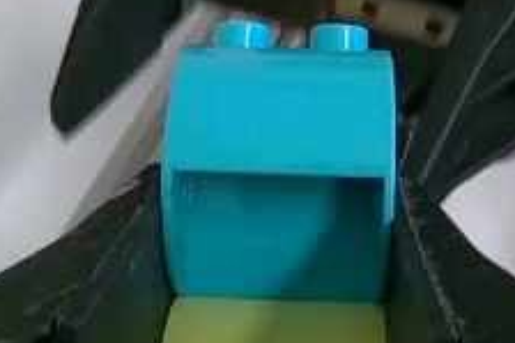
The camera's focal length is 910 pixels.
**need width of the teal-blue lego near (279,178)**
~32mm

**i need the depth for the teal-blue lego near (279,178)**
~127mm

